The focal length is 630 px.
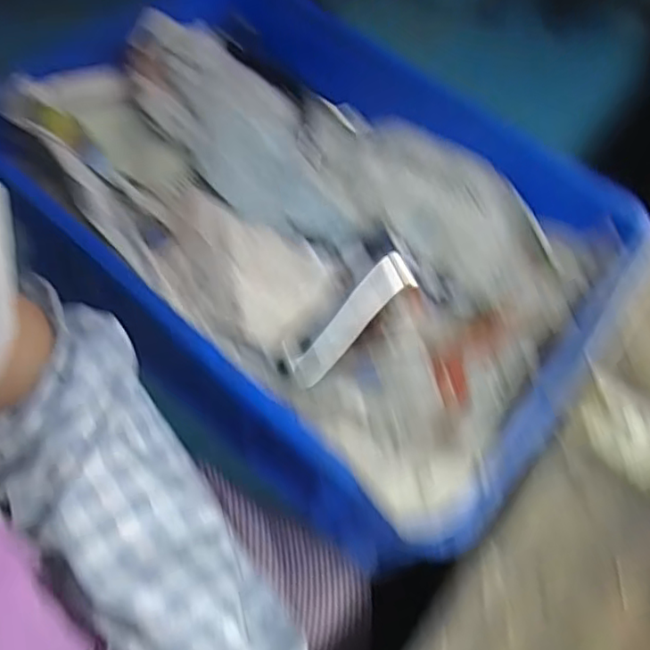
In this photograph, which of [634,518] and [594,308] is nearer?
[634,518]

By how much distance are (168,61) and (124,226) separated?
0.206 metres

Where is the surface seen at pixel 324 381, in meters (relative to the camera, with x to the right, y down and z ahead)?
(-0.001, 0.044, 0.506)

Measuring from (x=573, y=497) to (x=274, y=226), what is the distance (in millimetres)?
323

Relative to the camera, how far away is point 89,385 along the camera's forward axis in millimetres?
322

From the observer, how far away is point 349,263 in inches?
22.23

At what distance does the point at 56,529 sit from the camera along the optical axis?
12.06 inches

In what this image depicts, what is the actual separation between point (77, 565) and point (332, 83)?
2.240ft

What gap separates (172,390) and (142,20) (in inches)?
13.91

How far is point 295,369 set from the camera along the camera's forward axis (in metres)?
0.511

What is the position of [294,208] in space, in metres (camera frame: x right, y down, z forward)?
(-0.028, -0.108, 0.584)

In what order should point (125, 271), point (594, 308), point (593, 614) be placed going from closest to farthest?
1. point (593, 614)
2. point (125, 271)
3. point (594, 308)

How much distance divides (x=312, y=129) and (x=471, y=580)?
444 mm

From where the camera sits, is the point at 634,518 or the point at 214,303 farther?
the point at 214,303

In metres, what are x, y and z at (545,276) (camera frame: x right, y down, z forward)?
(0.193, -0.042, 0.558)

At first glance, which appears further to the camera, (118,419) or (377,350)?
(377,350)

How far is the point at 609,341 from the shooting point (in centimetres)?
51.2

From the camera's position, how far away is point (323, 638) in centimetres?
55.9

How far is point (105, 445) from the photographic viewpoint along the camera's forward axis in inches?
12.64

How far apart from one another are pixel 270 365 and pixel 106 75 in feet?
1.087

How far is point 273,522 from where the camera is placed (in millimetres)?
596

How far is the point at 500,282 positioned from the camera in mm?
565

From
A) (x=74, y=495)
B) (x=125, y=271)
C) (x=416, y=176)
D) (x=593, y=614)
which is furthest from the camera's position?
(x=416, y=176)
